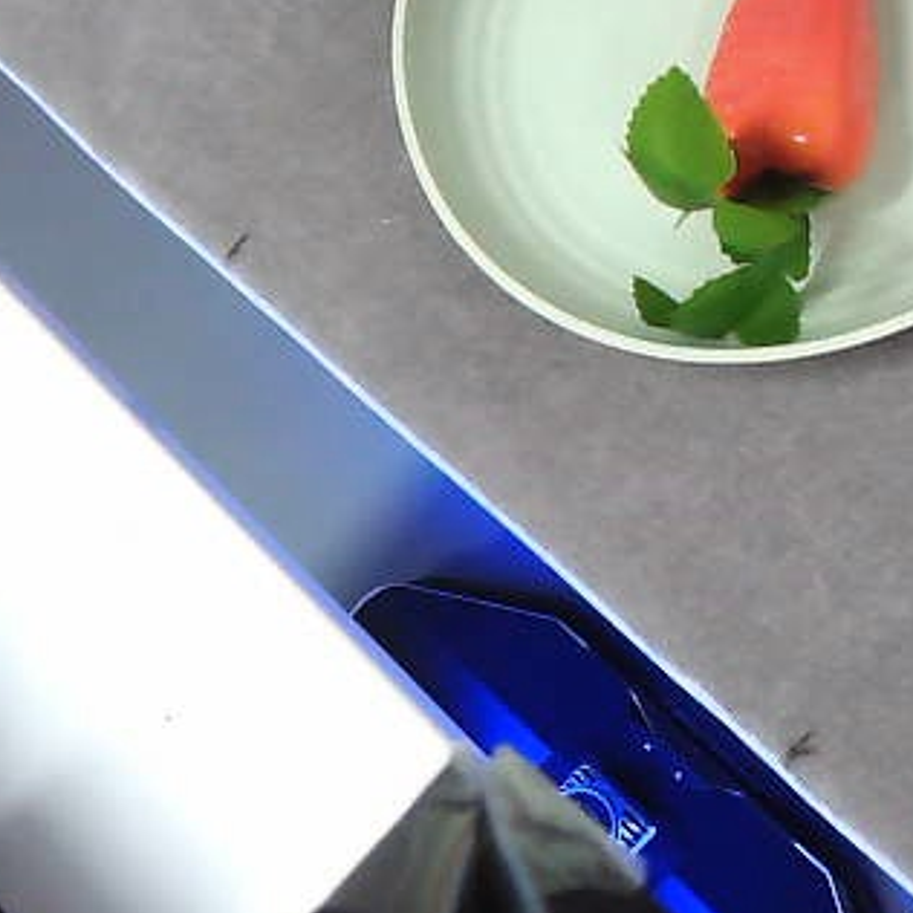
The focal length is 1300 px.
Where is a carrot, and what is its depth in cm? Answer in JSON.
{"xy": [793, 79], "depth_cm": 30.5}
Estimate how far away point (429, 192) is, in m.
0.350
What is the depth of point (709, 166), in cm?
28.8
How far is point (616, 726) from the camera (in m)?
0.937
